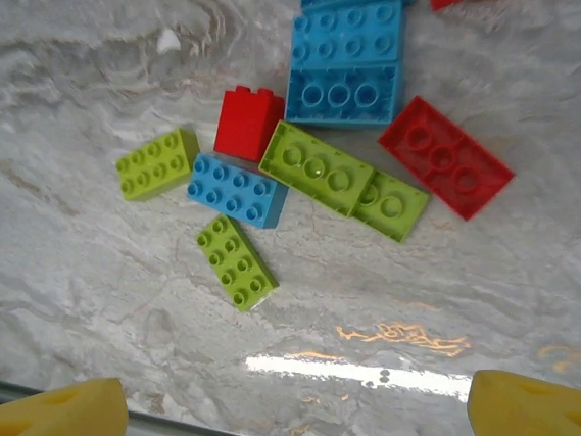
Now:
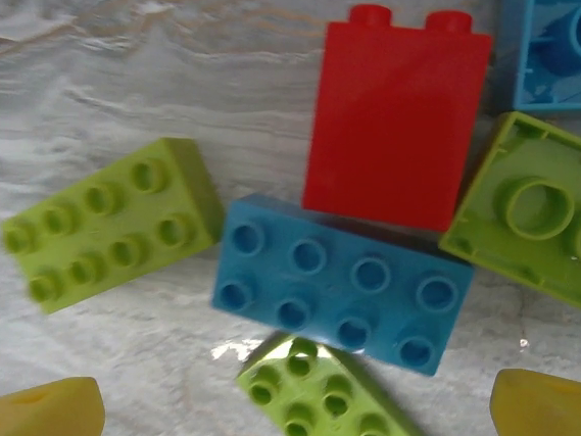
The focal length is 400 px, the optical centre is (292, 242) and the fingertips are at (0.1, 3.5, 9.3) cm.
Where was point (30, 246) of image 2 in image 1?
[124, 170]
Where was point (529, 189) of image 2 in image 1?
[289, 149]
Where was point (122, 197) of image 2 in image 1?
[160, 150]
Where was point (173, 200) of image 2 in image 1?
[177, 150]
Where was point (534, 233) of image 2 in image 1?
[290, 165]
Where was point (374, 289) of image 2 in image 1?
[239, 186]
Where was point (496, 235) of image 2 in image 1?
[280, 167]
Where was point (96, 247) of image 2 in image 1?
[148, 170]
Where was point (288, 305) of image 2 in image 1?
[210, 193]
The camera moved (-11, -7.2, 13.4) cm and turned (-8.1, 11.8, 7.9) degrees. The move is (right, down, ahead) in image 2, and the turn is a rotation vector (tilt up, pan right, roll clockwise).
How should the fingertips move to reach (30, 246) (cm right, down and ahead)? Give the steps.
In image 1: (124, 170)
Lens distortion: small
With the camera's turn undone = (124, 170) rotated by (8.1, -11.8, -7.9) degrees = (-7, 131)
Parallax in y = 131 - 246 = -115 px
Pixels from centre = 131 - 242 = -111 px
Depth = (focal length * move down - pixels from centre * move ahead) / parallax = (400 * (-7.2) - (-111) * 13.4) / (-115) = (-2880 - (-1487.4)) / (-115) = -1392.6 / (-115) = 12.1 cm
Right of the camera = (x - centre x) * depth / focal length = (30 - 292) * 12.1 / 400 = -7.9 cm
Down from the camera = (y - centre y) * depth / focal length = (246 - 242) * 12.1 / 400 = 0.1 cm
From the fingertips = (right, down, depth) - fingertips = (-7.9, 0.1, 12.1) - (0.1, 3.5, 9.3) = (-8.0, -3.4, 2.8) cm
Would the fingertips close on that exact spot? no
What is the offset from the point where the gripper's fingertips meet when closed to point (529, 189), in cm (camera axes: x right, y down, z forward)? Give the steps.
In image 1: (289, 149)
Lens distortion: small
With the camera's turn undone = (289, 149) rotated by (8.1, -11.8, -7.9) degrees = (185, 91)
Parallax in x = 185 - 529 = -344 px
Pixels from centre = 185 - 292 = -107 px
Depth = (focal length * move right - pixels from centre * move ahead) / parallax = (400 * (-11) - (-107) * 13.4) / (-344) = (-4400 - (-1433.8)) / (-344) = -2966.2 / (-344) = 8.6 cm
Right of the camera = (x - centre x) * depth / focal length = (529 - 292) * 8.6 / 400 = 5.1 cm
Down from the camera = (y - centre y) * depth / focal length = (189 - 242) * 8.6 / 400 = -1.1 cm
From the fingertips = (right, down, depth) - fingertips = (5.1, -1.1, 8.6) - (0.1, 3.5, 9.3) = (5.0, -4.6, -0.7) cm
Would the fingertips close on that exact spot? no
